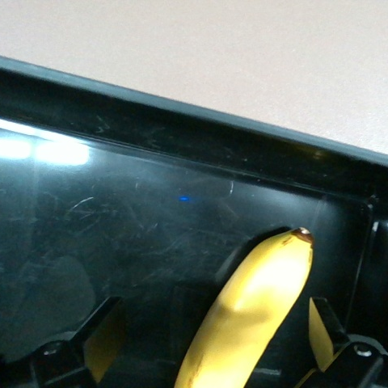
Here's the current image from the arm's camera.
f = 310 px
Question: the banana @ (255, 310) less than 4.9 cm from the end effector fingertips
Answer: Yep.

